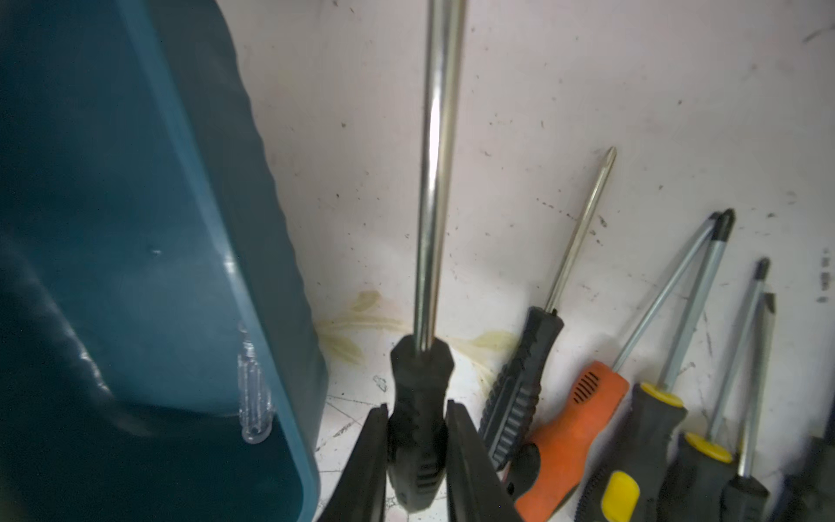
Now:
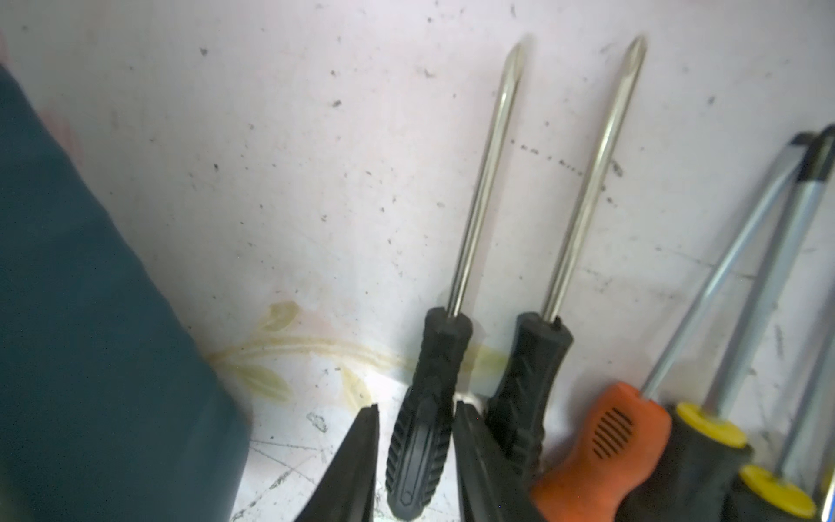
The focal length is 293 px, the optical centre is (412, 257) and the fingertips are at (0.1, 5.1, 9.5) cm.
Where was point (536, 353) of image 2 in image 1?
[538, 331]
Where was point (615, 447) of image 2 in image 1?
[586, 395]
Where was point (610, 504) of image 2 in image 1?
[582, 437]
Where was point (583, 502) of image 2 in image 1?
[563, 432]
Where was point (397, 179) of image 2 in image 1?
[460, 215]
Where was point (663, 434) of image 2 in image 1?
[625, 394]
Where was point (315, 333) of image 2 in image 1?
[389, 315]
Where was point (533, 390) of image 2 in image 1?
[535, 356]
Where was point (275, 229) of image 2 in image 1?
[372, 240]
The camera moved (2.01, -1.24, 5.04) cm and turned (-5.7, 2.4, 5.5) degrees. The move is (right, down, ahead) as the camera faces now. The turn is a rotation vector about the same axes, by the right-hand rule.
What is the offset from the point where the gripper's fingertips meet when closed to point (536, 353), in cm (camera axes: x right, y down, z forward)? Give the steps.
In image 1: (538, 331)
Lens distortion: small
Without the rotation = (538, 331) rotated by (5.7, -2.4, -5.5) degrees = (527, 288)
Disparity in y = 288 - 353 = -65 px
Pixels from centre = 288 - 257 = 31 px
Depth = (focal length * move down - pixels from centre * move ahead) / disparity = (293 * (-1.24) - 31 * 5.04) / (-65) = (-363.32 - 156.24) / (-65) = -519.56 / (-65) = 8.0 cm
Right of the camera = (x - centre x) * depth / focal length = (536 - 412) * 8.0 / 293 = 3.4 cm
Down from the camera = (y - centre y) * depth / focal length = (353 - 257) * 8.0 / 293 = 2.6 cm
From the fingertips = (right, down, depth) - fingertips = (3.4, 2.6, 8.0) - (0.1, 5.1, 9.5) = (3.3, -2.5, -1.5) cm
Between the fingers? no
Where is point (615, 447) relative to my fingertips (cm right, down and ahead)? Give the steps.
In image 1: (586, 395)
Lens distortion: small
Without the rotation = (586, 395) rotated by (5.7, -2.4, -5.5) degrees = (574, 343)
Disparity in y = 343 - 447 = -104 px
Pixels from centre = 343 - 257 = 86 px
Depth = (focal length * move down - pixels from centre * move ahead) / disparity = (293 * (-1.24) - 86 * 5.04) / (-104) = (-363.32 - 433.44) / (-104) = -796.76 / (-104) = 7.7 cm
Right of the camera ≈ 5.3 cm
Down from the camera ≈ 4.7 cm
From the fingertips = (right, down, depth) - fingertips = (5.3, 4.7, 7.7) - (0.1, 5.1, 9.5) = (5.2, -0.4, -1.8) cm
Between the fingers? no
